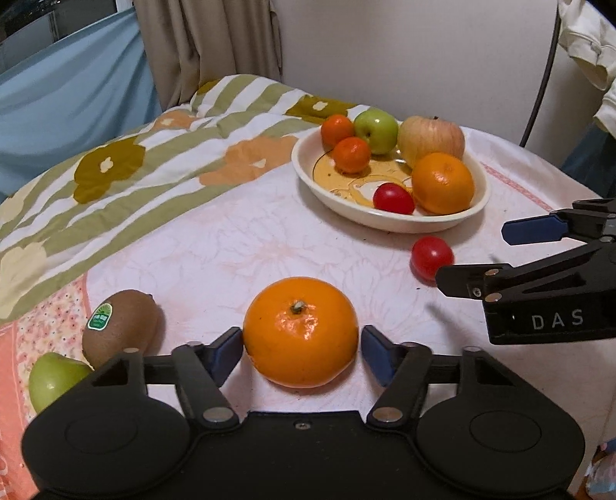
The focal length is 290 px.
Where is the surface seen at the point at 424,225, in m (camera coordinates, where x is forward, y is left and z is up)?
(0.195, -0.087, 0.031)

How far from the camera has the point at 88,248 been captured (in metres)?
0.501

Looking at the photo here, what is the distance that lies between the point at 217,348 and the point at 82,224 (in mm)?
653

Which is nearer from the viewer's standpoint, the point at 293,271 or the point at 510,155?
the point at 293,271

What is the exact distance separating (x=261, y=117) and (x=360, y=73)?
1.695 feet

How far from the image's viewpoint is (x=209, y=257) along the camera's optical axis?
0.725 ft

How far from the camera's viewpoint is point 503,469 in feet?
0.116

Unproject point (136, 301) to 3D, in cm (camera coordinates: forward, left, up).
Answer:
(16.2, 10.8, -2.2)

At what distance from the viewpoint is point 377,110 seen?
282mm

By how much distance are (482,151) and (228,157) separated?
570 millimetres

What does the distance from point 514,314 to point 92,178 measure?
915 mm

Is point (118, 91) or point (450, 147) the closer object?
point (450, 147)

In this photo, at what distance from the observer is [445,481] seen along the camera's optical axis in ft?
0.125

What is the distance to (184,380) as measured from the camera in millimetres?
77

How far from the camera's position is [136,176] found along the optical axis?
2.040ft

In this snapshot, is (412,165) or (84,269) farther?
(84,269)

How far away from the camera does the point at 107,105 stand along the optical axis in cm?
91.1
